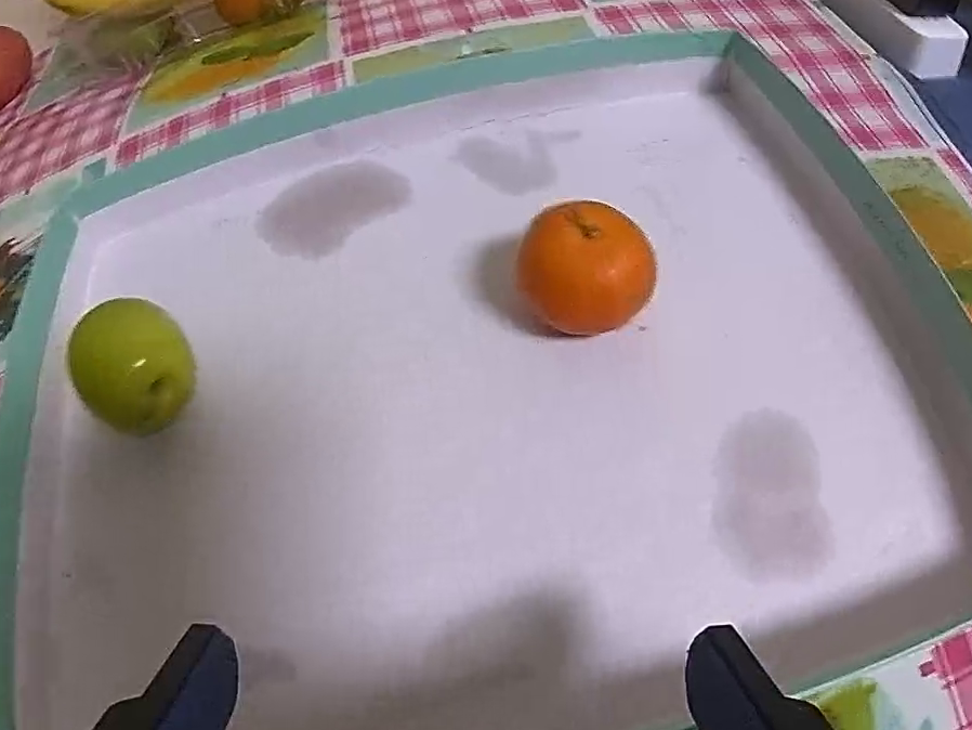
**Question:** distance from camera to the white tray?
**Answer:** 171 millimeters

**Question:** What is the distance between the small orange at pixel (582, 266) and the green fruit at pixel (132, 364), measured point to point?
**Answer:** 129 millimeters

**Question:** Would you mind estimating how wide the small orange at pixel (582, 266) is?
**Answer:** 38 millimeters

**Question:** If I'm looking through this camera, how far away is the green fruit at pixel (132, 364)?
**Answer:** 174 millimeters

